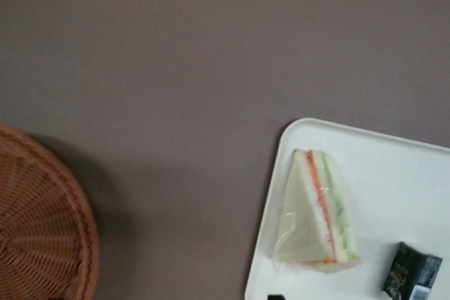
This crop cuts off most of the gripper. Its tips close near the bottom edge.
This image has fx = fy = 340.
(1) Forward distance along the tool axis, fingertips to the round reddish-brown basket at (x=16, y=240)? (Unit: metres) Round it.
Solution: Roughly 0.25 metres ahead of the tips.
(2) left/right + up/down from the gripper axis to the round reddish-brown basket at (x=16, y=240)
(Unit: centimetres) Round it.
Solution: Go 23 centimetres to the left and 6 centimetres down.
